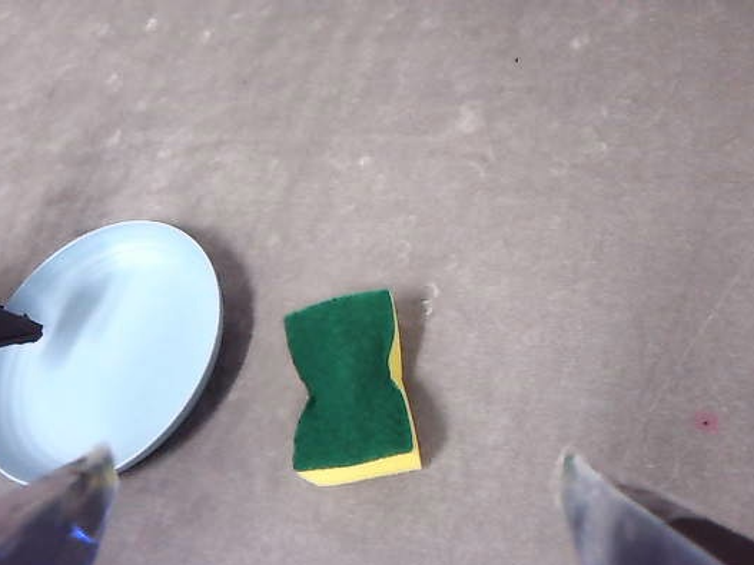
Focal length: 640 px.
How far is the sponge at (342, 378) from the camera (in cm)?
36.2
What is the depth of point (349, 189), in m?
0.452
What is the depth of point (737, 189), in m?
0.350
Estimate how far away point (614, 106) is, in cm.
40.1
